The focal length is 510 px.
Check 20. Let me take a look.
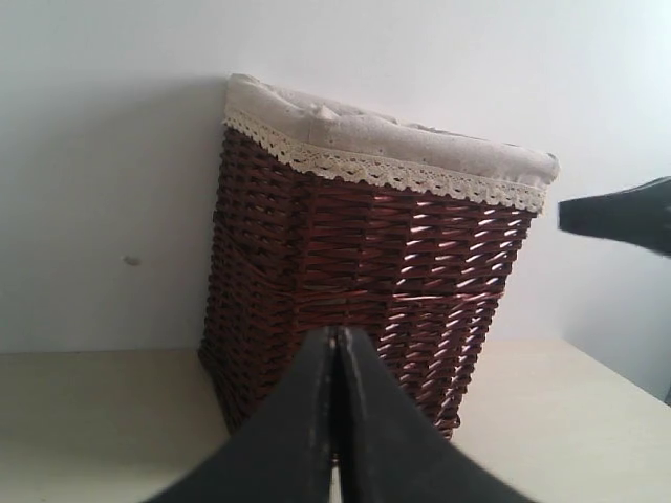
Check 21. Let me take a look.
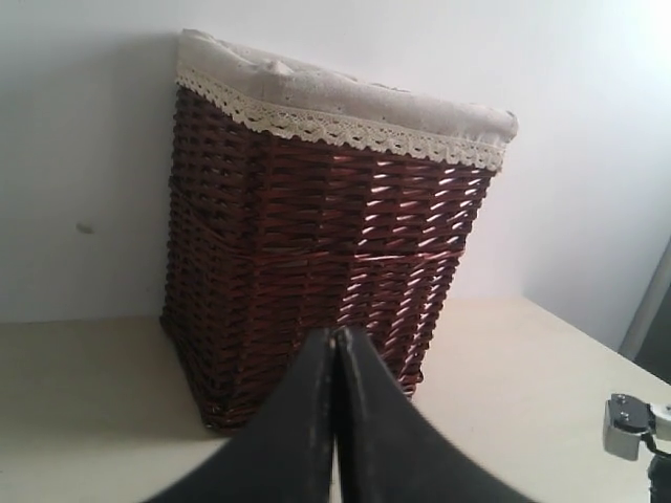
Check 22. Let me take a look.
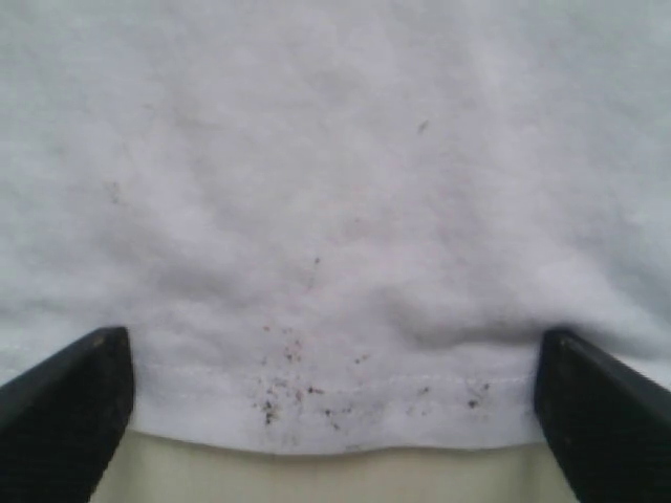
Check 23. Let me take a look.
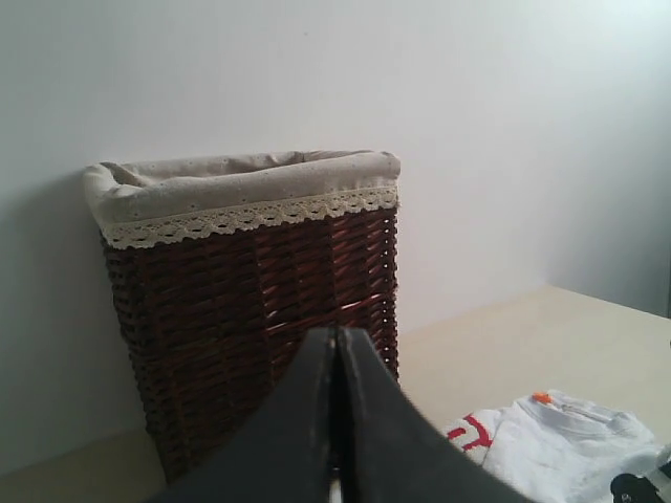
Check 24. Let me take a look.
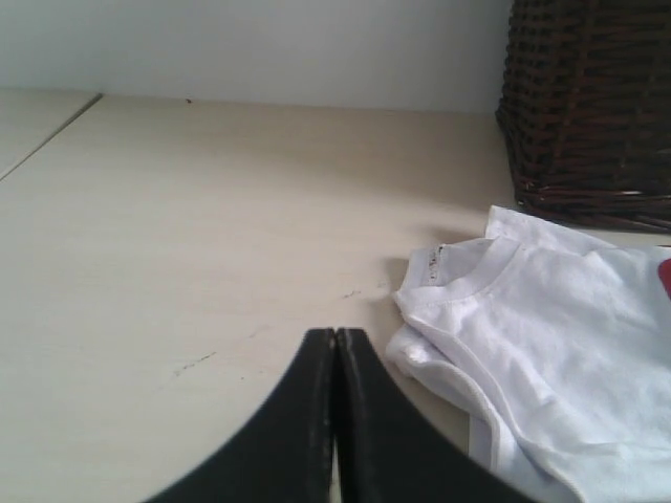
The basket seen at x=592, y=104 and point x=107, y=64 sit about 22.7 inches from each other.
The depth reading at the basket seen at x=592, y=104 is 15.5 inches.
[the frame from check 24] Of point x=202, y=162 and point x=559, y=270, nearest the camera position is point x=559, y=270.
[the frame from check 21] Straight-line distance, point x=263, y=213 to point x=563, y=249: 34.0 inches.
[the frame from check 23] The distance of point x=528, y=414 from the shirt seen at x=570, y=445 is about 2.7 inches.
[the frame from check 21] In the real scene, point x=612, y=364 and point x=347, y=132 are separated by 28.0 inches, point to point.
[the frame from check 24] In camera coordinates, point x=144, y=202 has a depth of 19.2 inches.
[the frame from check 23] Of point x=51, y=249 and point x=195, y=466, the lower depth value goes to point x=195, y=466.
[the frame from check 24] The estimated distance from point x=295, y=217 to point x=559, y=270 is 8.8 inches.
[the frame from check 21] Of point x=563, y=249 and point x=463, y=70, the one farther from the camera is point x=563, y=249.
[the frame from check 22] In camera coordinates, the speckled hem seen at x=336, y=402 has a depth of 4.7 inches.
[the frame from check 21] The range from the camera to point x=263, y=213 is 16.4 inches.
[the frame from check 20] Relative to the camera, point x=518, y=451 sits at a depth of 25.7 inches.
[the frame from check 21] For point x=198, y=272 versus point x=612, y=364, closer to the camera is point x=198, y=272.
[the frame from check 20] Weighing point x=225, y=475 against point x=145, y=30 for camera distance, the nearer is point x=225, y=475.
